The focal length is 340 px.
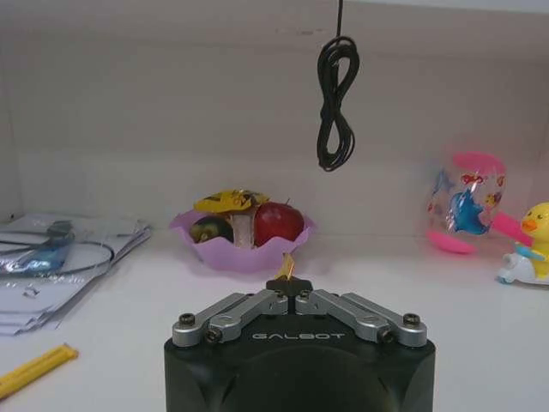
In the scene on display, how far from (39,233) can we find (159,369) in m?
0.34

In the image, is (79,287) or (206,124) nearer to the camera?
(79,287)

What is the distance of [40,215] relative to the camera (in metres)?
0.61

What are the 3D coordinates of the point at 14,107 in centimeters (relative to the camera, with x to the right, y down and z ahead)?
(-43.9, -17.1, 57.2)

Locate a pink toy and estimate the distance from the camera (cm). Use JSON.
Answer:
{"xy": [467, 202], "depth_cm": 53.6}

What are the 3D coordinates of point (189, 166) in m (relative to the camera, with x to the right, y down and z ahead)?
(-0.148, -0.074, 0.609)

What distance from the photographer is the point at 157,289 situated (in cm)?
41.3

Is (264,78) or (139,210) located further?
(139,210)

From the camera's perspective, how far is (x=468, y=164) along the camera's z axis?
561mm

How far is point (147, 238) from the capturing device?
0.58 meters

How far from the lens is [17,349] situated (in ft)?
0.98

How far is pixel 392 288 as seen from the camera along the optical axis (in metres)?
0.45

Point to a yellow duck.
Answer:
[539,222]

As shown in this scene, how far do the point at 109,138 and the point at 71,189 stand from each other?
0.12m

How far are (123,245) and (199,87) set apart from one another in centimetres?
28.9

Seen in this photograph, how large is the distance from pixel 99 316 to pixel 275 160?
37.8cm

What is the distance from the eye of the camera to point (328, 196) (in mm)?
633

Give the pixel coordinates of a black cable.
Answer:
(336, 103)

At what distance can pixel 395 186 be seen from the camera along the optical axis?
0.63 meters

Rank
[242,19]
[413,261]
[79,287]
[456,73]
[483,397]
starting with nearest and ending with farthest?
[483,397]
[79,287]
[242,19]
[413,261]
[456,73]
